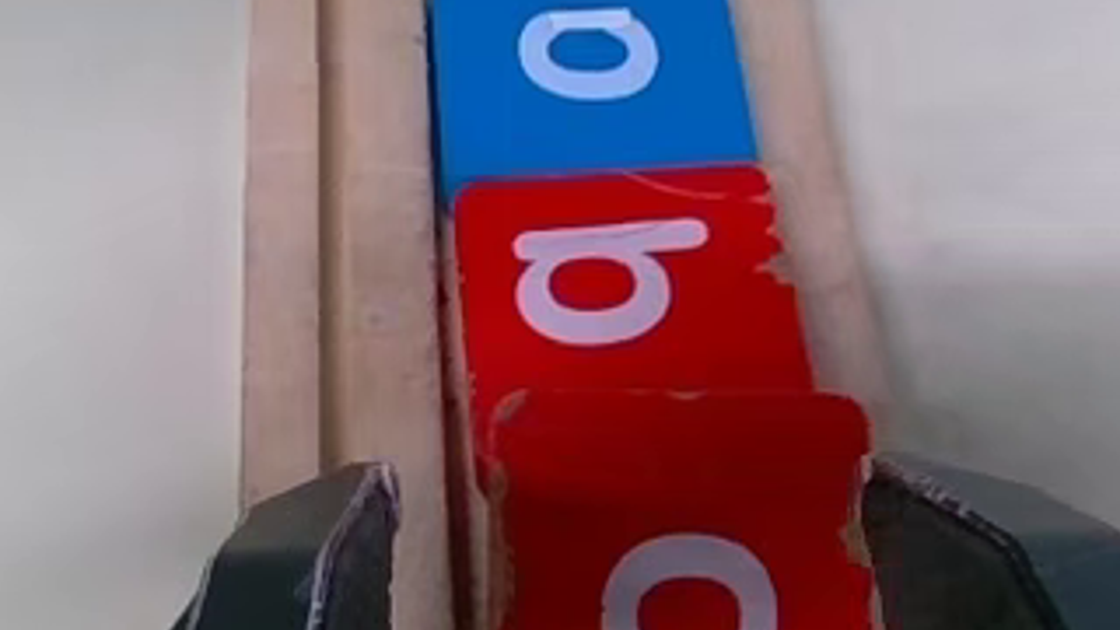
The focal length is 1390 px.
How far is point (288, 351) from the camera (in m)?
0.130
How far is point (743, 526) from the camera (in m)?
0.106
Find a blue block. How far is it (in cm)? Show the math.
Location: (586, 54)
Opposite edges: (432, 76), (733, 34)
Size in the image = √((733 - 432)² + (76 - 34)²) = 304 px
Physical size ≈ 3.1 cm
Distance = focal length × physical size / size in the image = 1390 × 3.1 / 304 = 14.2 cm
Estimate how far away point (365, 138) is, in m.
0.142
